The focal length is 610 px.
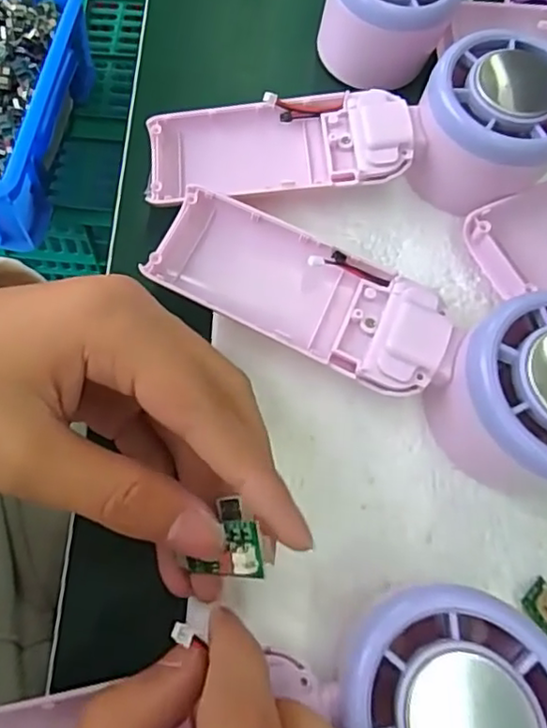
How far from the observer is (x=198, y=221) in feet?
0.755

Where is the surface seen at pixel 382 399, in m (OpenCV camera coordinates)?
(0.038, 0.008, 0.241)

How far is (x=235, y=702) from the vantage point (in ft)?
0.542

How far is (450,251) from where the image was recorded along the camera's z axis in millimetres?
260

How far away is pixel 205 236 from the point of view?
0.230 meters

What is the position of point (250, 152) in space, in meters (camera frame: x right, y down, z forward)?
(-0.011, -0.095, 0.256)

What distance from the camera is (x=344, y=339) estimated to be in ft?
0.747

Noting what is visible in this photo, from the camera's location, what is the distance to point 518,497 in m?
0.242

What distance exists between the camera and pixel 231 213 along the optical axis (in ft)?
0.756

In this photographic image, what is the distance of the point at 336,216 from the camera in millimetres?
258

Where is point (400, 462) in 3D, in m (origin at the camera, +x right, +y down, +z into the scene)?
(0.042, 0.029, 0.240)

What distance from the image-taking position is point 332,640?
22.5cm
